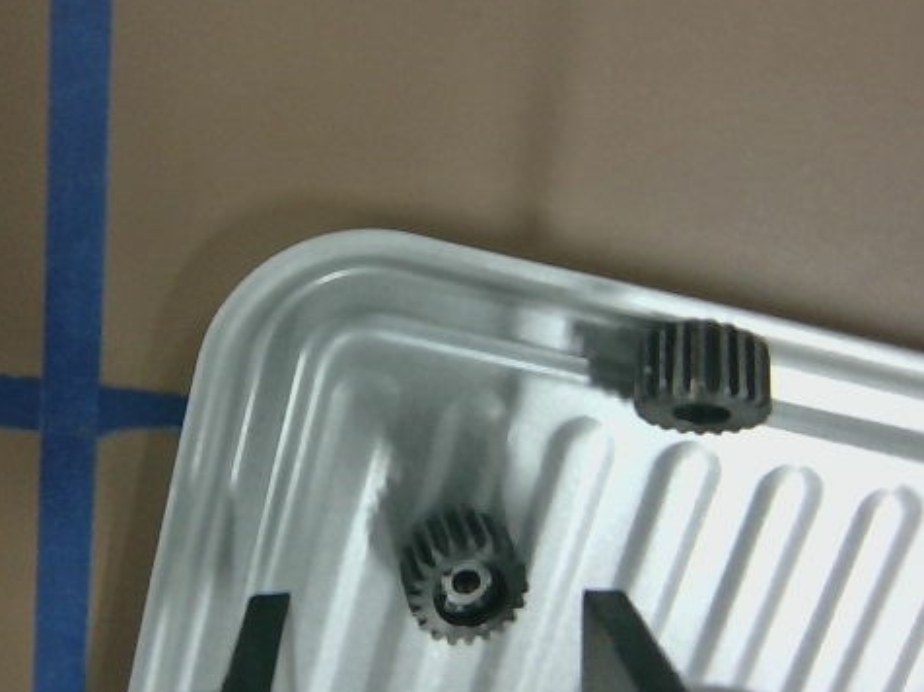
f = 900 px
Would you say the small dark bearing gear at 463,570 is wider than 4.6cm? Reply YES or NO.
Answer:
NO
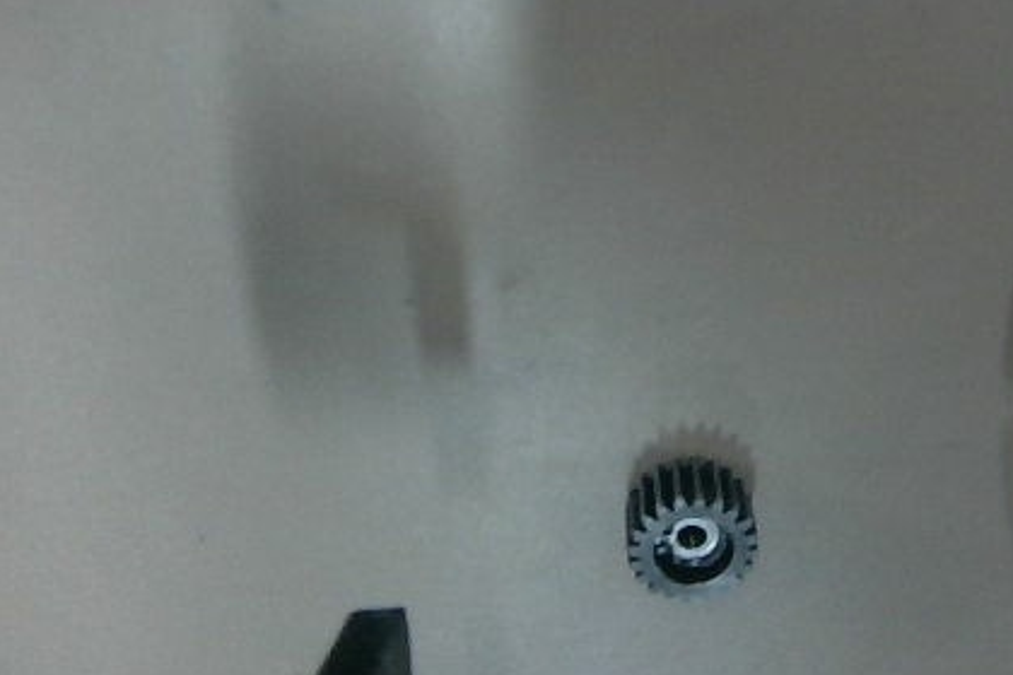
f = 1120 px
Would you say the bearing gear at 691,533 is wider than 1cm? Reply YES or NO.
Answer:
YES
